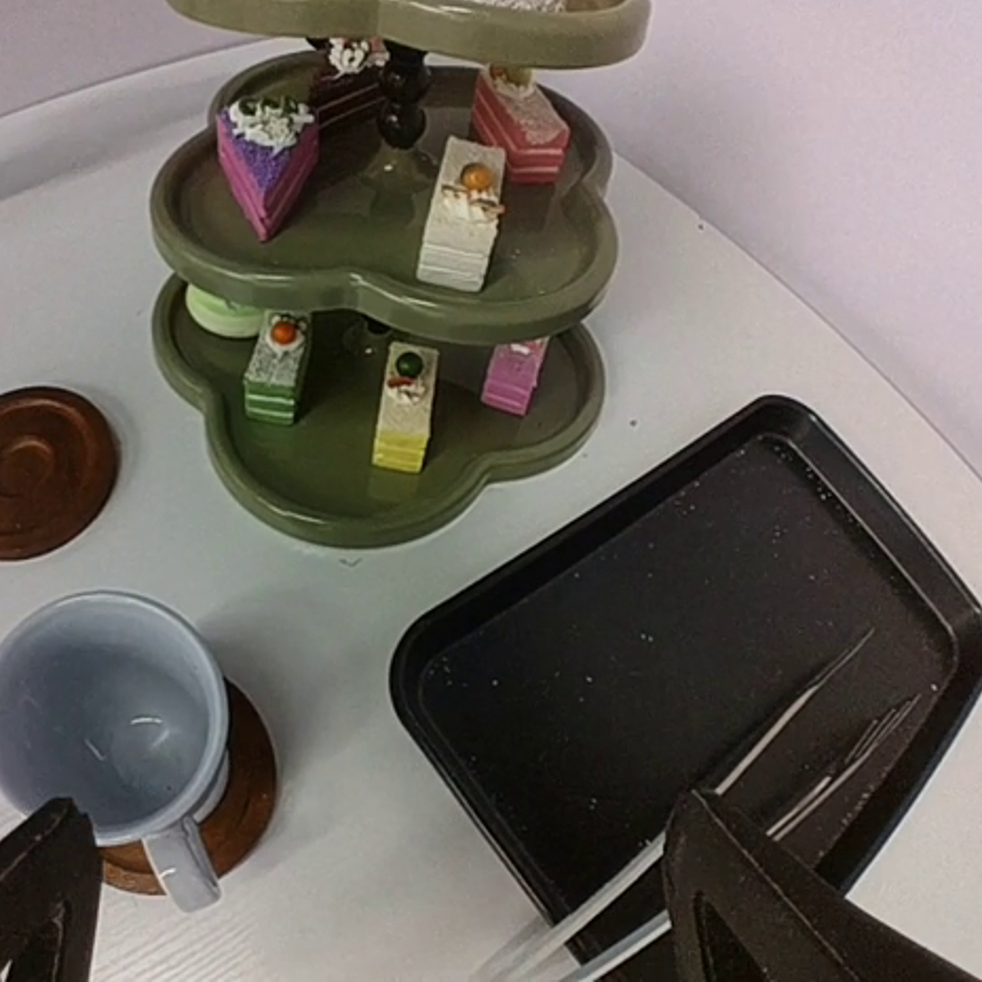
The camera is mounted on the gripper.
To move the brown coaster near (24, 476) toward the frame edge it is already nearest, should the wrist yaw right or left?
Answer: Right.
Is it false that the pink cake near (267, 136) sits left of the photo's centre?
Answer: No.
Turning the photo upside down by flipping it top to bottom, on which side would the brown coaster near (24, 476) appear, left or right?
Answer: Left.
